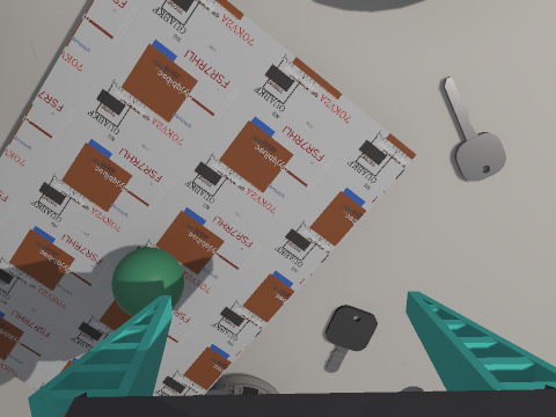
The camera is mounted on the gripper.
Query: What three-part shift, in the hand's frame, reaches the book?
Result: Head 51 mm left, 15 mm up and 99 mm forward.
Query: How far ahead of the fingertips is pixel <39, 233>, measured along the gripper's pointing direction?
Result: Roughly 102 mm ahead of the tips.
Query: How far ahead of your fingertips is the ball, counting only the way the gripper faces?
Result: Roughly 67 mm ahead of the tips.
Query: Lining up with the key at <474, 143> — what's the left/right and up/down move for the gripper?
Result: Slide 100 mm right and 29 mm up.
Query: From the tips of the fingers, how far forward along the approach axis is the key at <349, 333>?
Result: About 107 mm along the axis.
Query: From the wrist cam's point of view, where is the key at <349, 333> relative to the gripper's aim, horizontally and vertically?
Result: Translate 46 mm right and 80 mm down.
Query: From the wrist camera view, how far is pixel <326, 262> from the fingertips?
Result: I'd put it at 121 mm.
Query: What lateral correction lines the TCP up with the ball?
Result: From here, 58 mm left.
